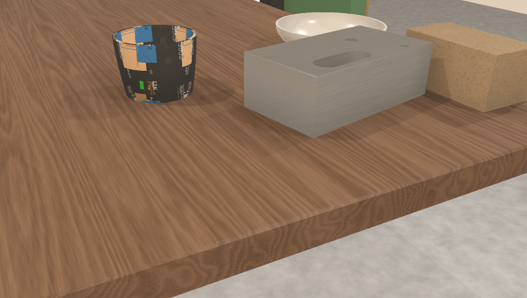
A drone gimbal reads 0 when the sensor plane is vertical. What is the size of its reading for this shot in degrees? approximately 27 deg
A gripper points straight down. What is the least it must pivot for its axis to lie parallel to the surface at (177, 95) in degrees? approximately 10 deg
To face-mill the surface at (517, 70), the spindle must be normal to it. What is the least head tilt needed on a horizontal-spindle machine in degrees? approximately 0 deg
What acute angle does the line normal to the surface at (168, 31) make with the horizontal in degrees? approximately 3 deg
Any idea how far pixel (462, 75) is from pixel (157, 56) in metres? approximately 0.291 m
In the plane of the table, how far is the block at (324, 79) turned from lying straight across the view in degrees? approximately 41 deg
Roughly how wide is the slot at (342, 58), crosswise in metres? approximately 0.024 m
